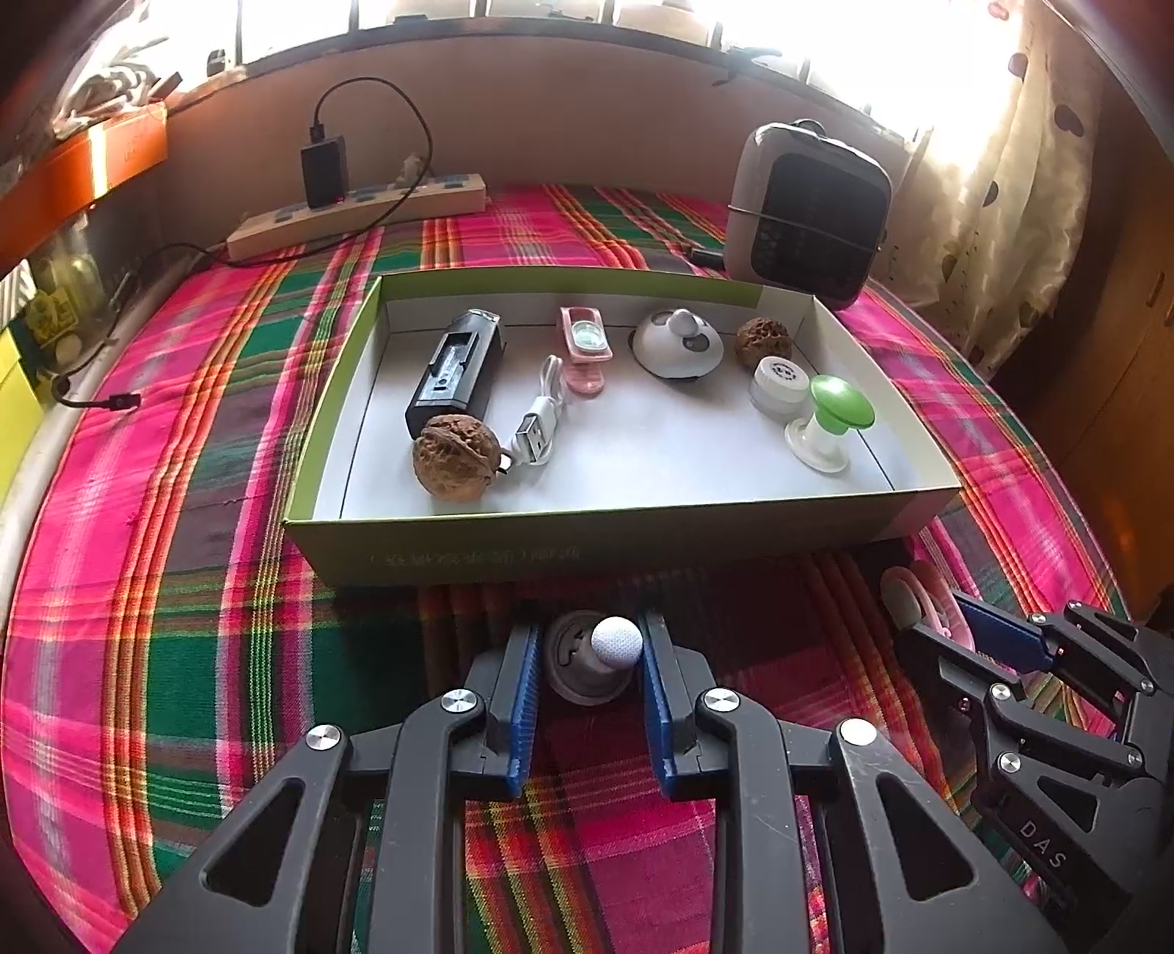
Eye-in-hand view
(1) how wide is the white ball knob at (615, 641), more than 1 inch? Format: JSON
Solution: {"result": false}
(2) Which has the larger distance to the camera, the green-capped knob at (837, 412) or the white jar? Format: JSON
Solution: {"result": "white jar"}
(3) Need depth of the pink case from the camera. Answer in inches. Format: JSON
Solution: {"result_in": 7.1}
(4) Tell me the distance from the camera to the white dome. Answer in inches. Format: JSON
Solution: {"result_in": 7.7}
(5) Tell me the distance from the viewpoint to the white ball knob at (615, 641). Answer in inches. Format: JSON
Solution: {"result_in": 3.9}
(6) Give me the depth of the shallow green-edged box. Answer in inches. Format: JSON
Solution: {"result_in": 4.8}
